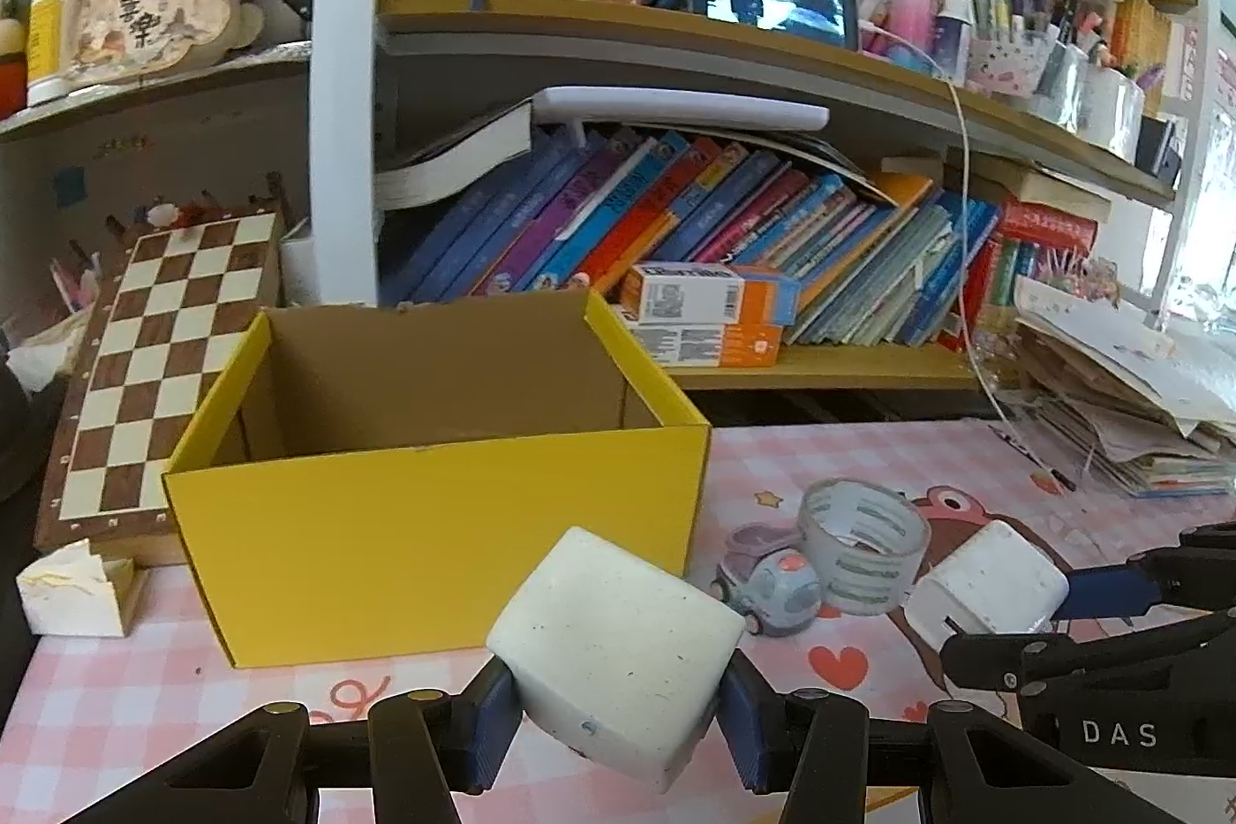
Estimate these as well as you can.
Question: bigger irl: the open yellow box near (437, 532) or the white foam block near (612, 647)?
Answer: the open yellow box

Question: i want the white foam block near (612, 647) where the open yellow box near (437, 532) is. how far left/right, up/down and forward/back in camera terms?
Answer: left: 3 inches, up: 1 inch, forward: 5 inches

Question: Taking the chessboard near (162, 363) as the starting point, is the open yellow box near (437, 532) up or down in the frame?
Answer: down

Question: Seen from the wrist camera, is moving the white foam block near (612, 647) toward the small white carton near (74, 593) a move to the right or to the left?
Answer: left

